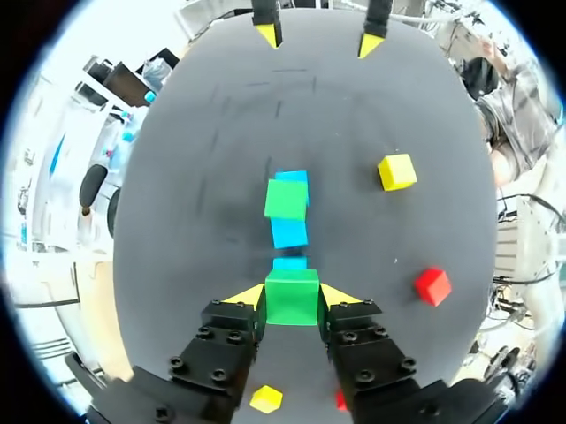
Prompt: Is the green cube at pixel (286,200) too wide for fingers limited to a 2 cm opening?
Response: yes

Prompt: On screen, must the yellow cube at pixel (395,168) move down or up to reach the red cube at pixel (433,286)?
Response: down

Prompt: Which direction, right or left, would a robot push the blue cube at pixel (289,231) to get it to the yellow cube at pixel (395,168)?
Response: right

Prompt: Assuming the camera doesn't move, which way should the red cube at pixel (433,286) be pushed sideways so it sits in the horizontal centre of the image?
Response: left

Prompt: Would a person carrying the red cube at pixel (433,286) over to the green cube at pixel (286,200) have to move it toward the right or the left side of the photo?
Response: left

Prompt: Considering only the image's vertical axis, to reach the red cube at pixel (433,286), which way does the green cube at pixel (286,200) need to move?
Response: down

